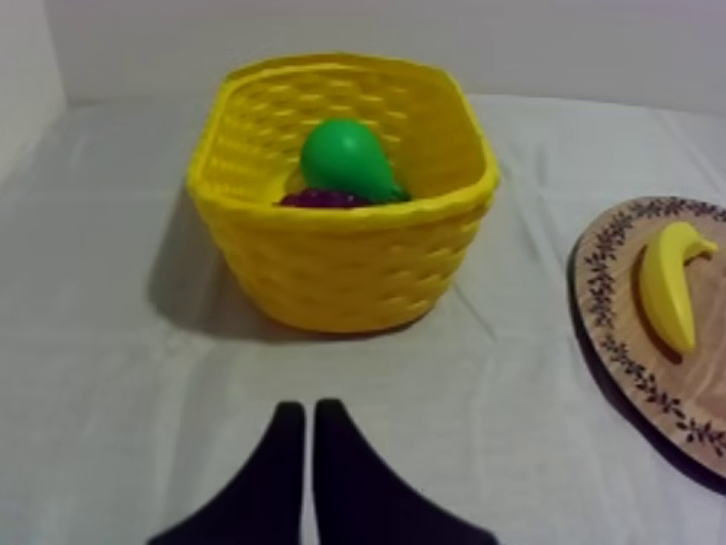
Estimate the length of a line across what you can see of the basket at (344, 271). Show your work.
True size ≈ 17.2 cm
Opposite edges: (188, 175), (486, 211)
Size in pixels = √((486 - 188)² + (211 - 175)²) = 300 px
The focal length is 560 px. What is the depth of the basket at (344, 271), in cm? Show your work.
Depth = focal length · true size / size in pixels = 560 · 17.2 / 300 = 32.1 cm
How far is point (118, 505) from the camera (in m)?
0.282
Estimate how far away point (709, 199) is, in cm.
44.0
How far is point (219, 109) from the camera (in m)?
0.402
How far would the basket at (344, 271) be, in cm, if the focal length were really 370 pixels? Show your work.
Depth = focal length · true size / size in pixels = 370 · 17.2 / 300 = 21.2 cm
